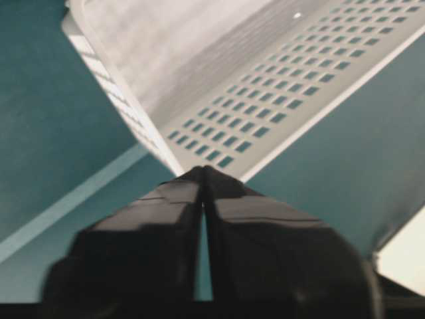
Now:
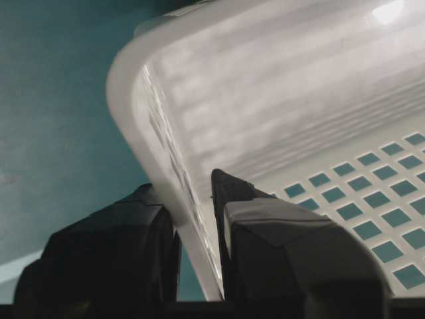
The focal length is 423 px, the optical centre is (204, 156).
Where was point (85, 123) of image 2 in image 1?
[44, 89]
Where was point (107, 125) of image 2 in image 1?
[61, 88]
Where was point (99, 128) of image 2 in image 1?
[55, 91]
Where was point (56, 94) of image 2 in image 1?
[17, 70]
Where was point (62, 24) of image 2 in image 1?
[10, 15]
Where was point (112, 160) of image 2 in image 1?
[72, 116]
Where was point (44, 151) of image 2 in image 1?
[18, 118]
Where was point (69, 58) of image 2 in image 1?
[21, 40]
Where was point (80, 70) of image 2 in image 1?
[31, 48]
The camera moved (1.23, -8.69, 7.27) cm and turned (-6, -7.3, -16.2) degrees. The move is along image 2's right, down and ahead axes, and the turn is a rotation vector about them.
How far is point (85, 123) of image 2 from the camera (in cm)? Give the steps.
Same point in image 1: (44, 89)
Lens distortion: small
Without the rotation = (44, 89) rotated by (6, 7.3, 16.2) degrees = (130, 12)
Shift in y = 12 - 123 = -111 px
Pixels from centre = 12 - 156 = -144 px
Depth = (focal length * move down - pixels from centre * move ahead) / shift = (423 * (-8.69) - (-144) * 7.27) / (-111) = (-3675.87 - (-1046.88)) / (-111) = -2628.99 / (-111) = 23.7 cm
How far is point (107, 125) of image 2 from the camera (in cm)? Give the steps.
Same point in image 1: (61, 88)
Lens distortion: small
Without the rotation = (61, 88) rotated by (6, 7.3, 16.2) degrees = (146, 15)
Shift in y = 15 - 125 = -110 px
Pixels from centre = 15 - 156 = -141 px
Depth = (focal length * move down - pixels from centre * move ahead) / shift = (423 * (-8.69) - (-141) * 7.27) / (-110) = (-3675.87 - (-1025.07)) / (-110) = -2650.8 / (-110) = 24.1 cm
